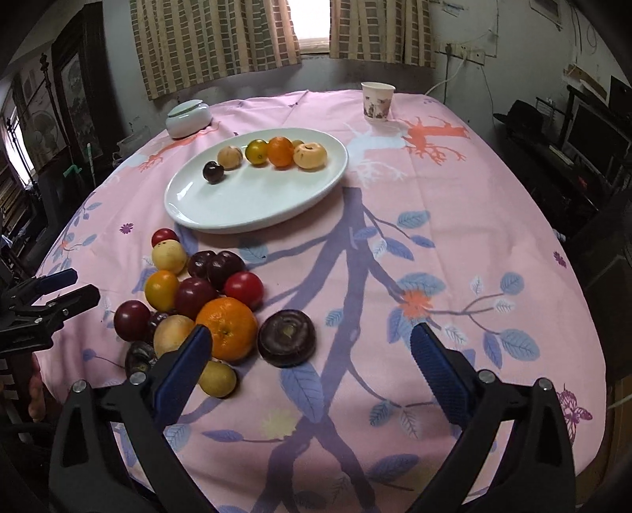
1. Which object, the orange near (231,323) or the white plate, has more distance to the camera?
The white plate
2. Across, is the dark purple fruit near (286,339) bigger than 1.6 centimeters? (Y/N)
Y
